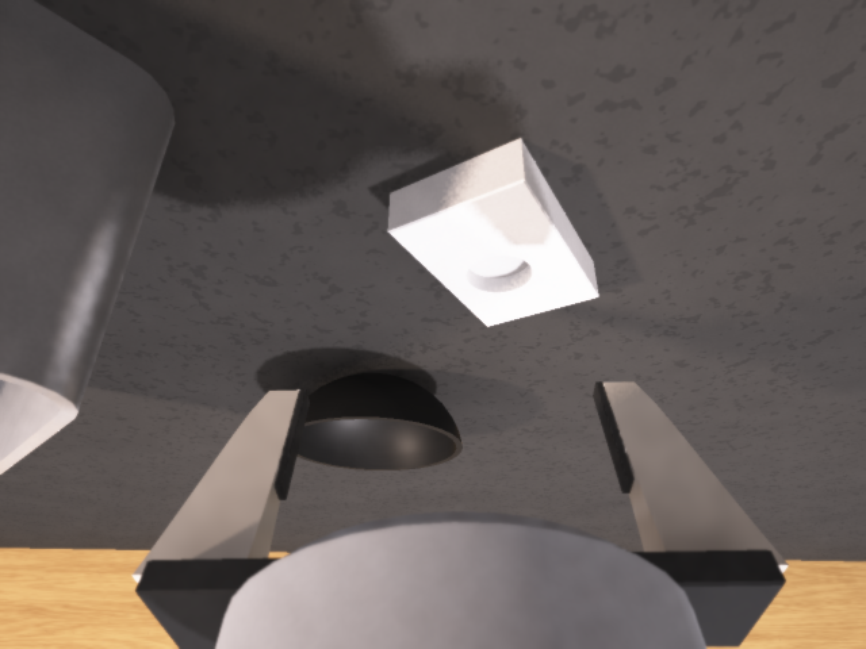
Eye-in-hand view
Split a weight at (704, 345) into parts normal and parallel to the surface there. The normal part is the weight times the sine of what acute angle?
90 degrees

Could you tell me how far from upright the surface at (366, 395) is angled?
27 degrees

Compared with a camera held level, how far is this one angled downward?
29 degrees

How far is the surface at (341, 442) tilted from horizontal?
63 degrees

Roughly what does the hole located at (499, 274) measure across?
2 centimeters

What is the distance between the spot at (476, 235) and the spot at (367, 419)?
17 centimeters

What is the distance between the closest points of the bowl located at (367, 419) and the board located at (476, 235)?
6 centimeters

